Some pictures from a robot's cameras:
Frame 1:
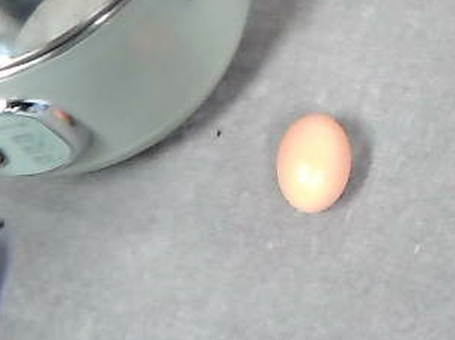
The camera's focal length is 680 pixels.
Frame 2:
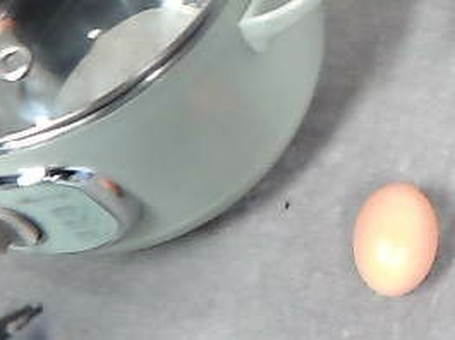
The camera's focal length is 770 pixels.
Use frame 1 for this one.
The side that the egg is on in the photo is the right.
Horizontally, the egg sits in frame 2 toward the right.
